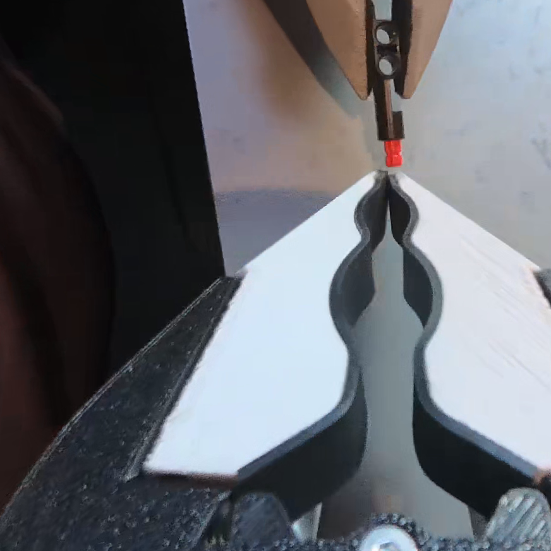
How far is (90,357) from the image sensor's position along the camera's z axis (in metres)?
0.237

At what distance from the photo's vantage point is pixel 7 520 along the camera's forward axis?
0.070 meters

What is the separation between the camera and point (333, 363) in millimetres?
79

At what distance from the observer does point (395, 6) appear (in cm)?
12.7

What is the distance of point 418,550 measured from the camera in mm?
53

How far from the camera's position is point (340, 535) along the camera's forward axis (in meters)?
0.143

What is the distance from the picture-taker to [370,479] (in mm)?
144

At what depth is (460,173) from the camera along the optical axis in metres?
0.155
